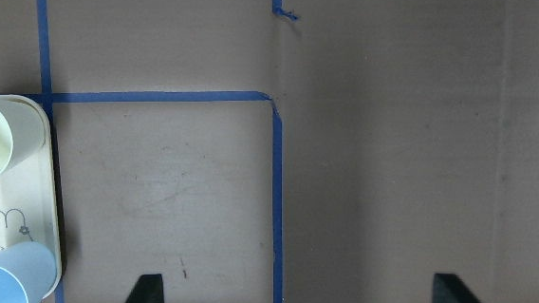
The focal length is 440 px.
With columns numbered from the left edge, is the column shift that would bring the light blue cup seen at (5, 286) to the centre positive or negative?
positive

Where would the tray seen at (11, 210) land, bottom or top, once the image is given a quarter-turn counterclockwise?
bottom

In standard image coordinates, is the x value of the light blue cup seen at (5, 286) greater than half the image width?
no

